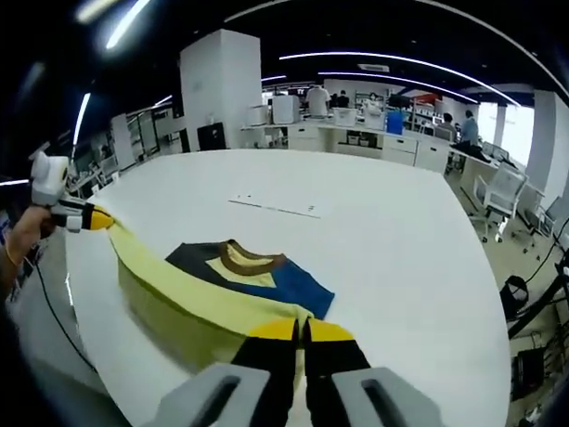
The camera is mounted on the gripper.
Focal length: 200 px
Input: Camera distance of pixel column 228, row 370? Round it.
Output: ~2 inches
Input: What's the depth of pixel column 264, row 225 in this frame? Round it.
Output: ~18 inches
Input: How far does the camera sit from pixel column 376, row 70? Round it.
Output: ~170 inches
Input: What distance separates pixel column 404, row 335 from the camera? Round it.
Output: ~8 inches
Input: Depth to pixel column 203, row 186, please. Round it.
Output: ~28 inches
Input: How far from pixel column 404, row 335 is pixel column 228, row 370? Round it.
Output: ~10 inches
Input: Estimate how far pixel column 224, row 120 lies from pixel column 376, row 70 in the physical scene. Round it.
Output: ~200 inches
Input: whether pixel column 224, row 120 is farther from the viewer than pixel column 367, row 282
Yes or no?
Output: yes
